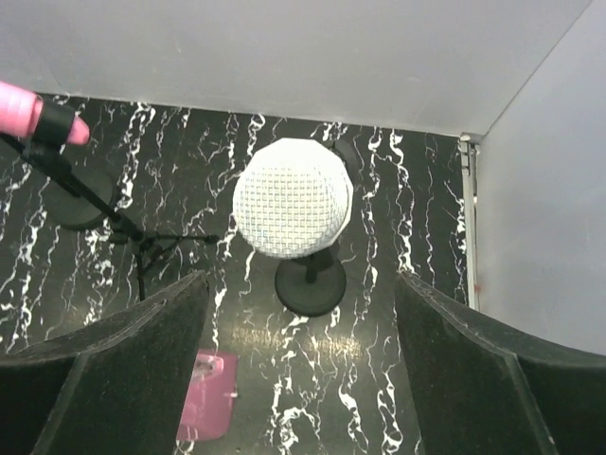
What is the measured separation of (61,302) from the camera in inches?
22.11

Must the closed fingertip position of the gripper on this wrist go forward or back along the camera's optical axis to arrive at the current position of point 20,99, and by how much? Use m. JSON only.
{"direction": "forward", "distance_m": 0.097}

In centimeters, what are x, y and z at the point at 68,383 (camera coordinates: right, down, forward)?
(-3.9, 2.5, 6.2)

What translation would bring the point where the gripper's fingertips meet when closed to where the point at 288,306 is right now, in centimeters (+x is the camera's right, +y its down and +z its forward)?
(-2.2, 9.4, 41.5)

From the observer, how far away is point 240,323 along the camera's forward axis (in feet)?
1.828

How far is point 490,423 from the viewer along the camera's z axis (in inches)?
2.86

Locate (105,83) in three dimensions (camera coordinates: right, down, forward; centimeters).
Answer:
(-36.0, -26.8, 66.8)

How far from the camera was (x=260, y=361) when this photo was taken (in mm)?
539

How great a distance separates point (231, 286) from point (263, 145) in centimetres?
26.1

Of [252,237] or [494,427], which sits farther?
[252,237]

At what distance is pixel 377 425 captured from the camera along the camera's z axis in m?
0.513

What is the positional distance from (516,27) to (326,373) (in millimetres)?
540

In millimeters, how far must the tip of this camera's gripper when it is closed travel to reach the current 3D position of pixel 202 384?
366

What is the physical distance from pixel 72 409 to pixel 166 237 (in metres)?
0.514

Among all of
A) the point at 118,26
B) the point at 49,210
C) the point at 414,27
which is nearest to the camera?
the point at 414,27

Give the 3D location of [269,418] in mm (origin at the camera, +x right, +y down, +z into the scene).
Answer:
(-47, 259, 512)

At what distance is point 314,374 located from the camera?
534mm

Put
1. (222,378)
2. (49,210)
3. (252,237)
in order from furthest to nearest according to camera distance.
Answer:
1. (49,210)
2. (222,378)
3. (252,237)

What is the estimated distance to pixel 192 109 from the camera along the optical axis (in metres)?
0.695

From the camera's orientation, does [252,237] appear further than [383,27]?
No

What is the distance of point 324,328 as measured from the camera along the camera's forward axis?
1.830 ft

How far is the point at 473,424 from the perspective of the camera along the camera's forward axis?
3.14 inches

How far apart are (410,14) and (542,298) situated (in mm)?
401

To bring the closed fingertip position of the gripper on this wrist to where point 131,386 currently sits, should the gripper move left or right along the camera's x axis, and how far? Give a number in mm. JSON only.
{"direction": "left", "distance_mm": 38}

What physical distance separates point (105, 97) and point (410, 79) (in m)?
0.558

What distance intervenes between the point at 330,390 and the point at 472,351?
0.489 metres

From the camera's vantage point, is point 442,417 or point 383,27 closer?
point 442,417
